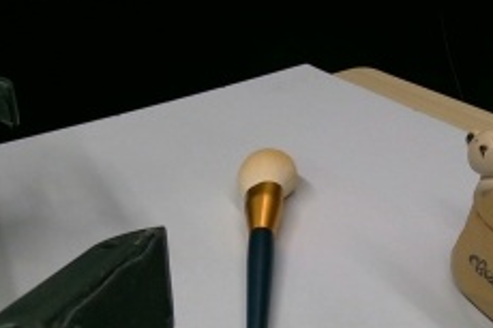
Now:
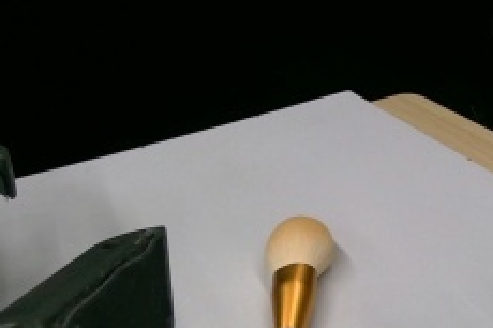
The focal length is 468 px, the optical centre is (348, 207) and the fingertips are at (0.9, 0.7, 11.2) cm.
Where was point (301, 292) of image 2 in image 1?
[270, 202]
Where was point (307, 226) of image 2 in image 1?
[274, 155]
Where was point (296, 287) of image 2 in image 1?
[265, 198]
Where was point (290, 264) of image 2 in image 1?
[260, 183]
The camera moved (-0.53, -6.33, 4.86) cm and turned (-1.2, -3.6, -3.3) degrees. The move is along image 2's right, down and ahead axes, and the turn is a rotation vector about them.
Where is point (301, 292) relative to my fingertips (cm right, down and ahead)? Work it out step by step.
Same point in image 1: (270, 202)
Lens distortion: small
Without the rotation = (270, 202) rotated by (1.2, 3.6, 3.3) degrees = (301, 189)
Disparity in y = 189 − 292 = -103 px
Pixels from centre = 189 − 207 = -18 px
Depth = (focal length × move down − pixels from centre × move ahead) ÷ disparity = (468 × (-6.33) − (-18) × 4.86) ÷ (-103) = (-2962.44 − (-87.48)) ÷ (-103) = -2874.96 ÷ (-103) = 27.9 cm
Right of the camera = (x − centre x) × depth ÷ focal length = (301 − 348) × 27.9 ÷ 468 = -2.8 cm
Down from the camera = (y − centre y) × depth ÷ focal length = (292 − 207) × 27.9 ÷ 468 = 5.1 cm
Offset = (right, down, depth) − fingertips = (-2.8, 5.1, 27.9) − (0.9, 0.7, 11.2) = (-3.7, 4.4, 16.7) cm
Between the fingers? no
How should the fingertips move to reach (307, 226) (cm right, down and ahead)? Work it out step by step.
Same point in image 1: (274, 155)
Lens distortion: small
Without the rotation = (274, 155) rotated by (1.2, 3.6, 3.3) degrees = (307, 142)
Disparity in y = 142 − 226 = -84 px
Pixels from centre = 142 − 207 = -65 px
Depth = (focal length × move down − pixels from centre × move ahead) ÷ disparity = (468 × (-6.33) − (-65) × 4.86) ÷ (-84) = (-2962.44 − (-315.9)) ÷ (-84) = -2646.54 ÷ (-84) = 31.5 cm
Right of the camera = (x − centre x) × depth ÷ focal length = (307 − 348) × 31.5 ÷ 468 = -2.8 cm
Down from the camera = (y − centre y) × depth ÷ focal length = (226 − 207) × 31.5 ÷ 468 = 1.3 cm
Offset = (right, down, depth) − fingertips = (-2.8, 1.3, 31.5) − (0.9, 0.7, 11.2) = (-3.7, 0.6, 20.3) cm
Between the fingers? no
